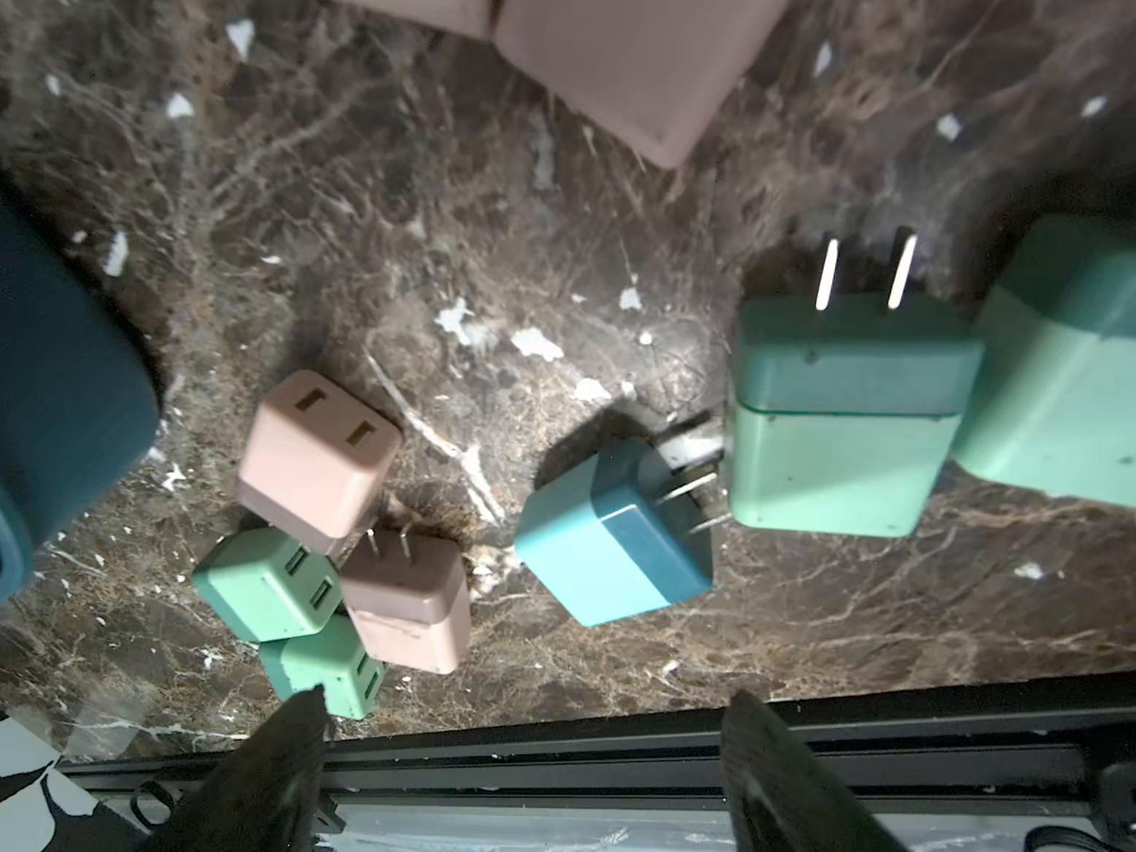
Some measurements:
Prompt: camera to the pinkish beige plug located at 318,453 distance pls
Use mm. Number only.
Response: 148

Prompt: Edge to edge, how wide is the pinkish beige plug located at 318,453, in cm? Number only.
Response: 4.1

